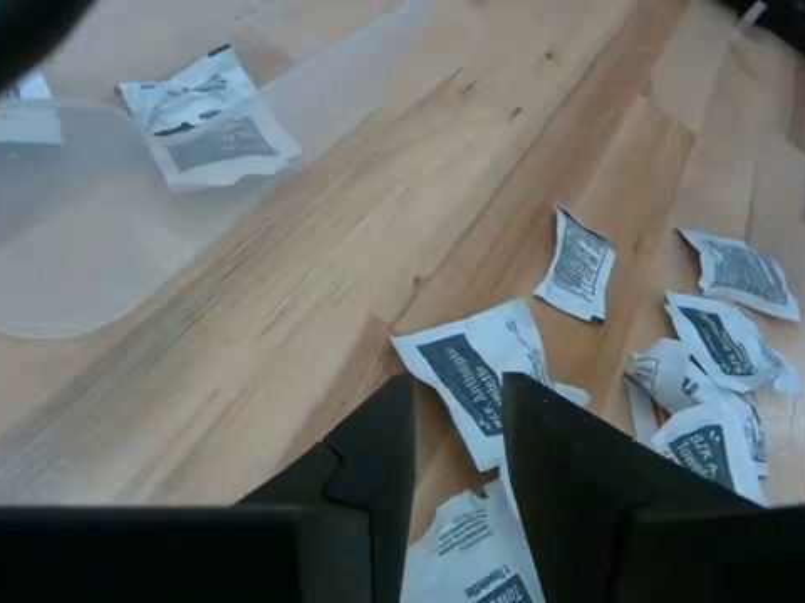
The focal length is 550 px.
Cutting a taut straight cable from the camera to each object, which object, the small packet at (470, 566) or the white packet at (571, 290), gets the longer cable?
A) the white packet
B) the small packet
-> A
Should the operator aim the camera further left or right to push the white packet at (571, 290) out of the frame sooner?
A) left
B) right
-> A
A graduated filter darkens the photo progressively toward its bottom edge. Which of the small packet at (470, 566) or the white packet at (571, 290) gets darkened more?
A) the small packet
B) the white packet
-> A
